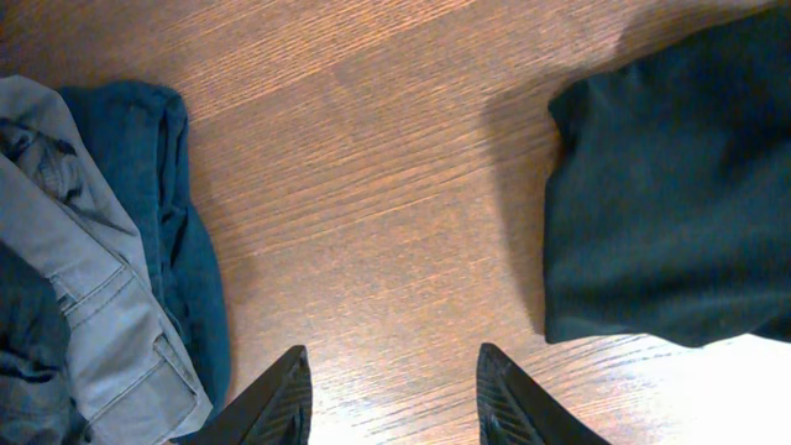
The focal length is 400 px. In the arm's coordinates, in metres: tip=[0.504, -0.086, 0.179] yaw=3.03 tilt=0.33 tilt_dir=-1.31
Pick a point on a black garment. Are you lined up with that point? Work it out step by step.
Black garment: pixel (669, 224)
Spot straight below the gripper: (428, 231)
Error right in the image ~ 0.152 m
Error up in the image ~ 0.012 m
Image right, in the arm's axes = (cos(yaw), sin(yaw)) = (cos(3.03), sin(3.03)) = (-0.994, 0.111)
Image up, in the arm's axes = (-sin(yaw), cos(yaw)) = (-0.111, -0.994)
Move = error right * image right + error up * image up = 0.152 * (-0.994, 0.111) + 0.012 * (-0.111, -0.994) = (-0.152, 0.005) m
Goal = tip + move = (0.504, -0.086) + (-0.152, 0.005) = (0.352, -0.081) m
Length of the move = sqrt((-0.152)**2 + 0.005**2) = 0.152 m
Lined up (within 0.02 m)? 0.152 >= 0.02, so no
